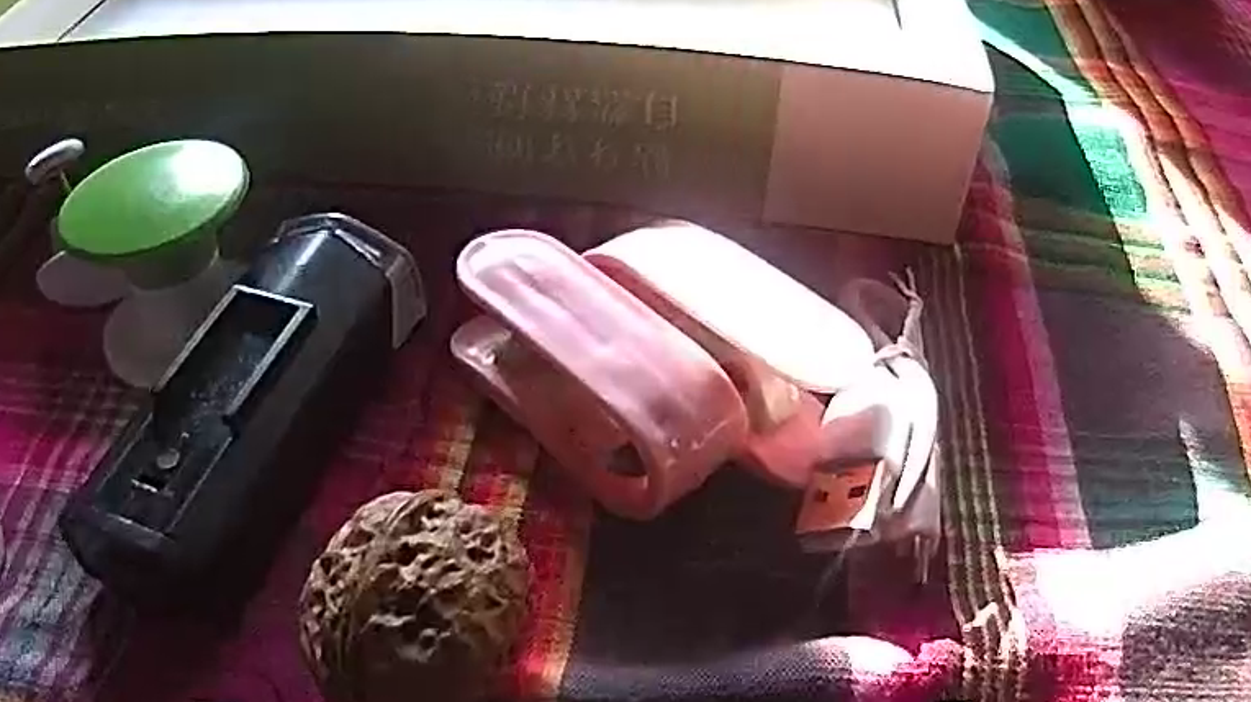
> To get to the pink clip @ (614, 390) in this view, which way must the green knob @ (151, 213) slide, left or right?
right
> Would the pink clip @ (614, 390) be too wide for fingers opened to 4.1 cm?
no
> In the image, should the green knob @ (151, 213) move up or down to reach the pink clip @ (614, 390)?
down
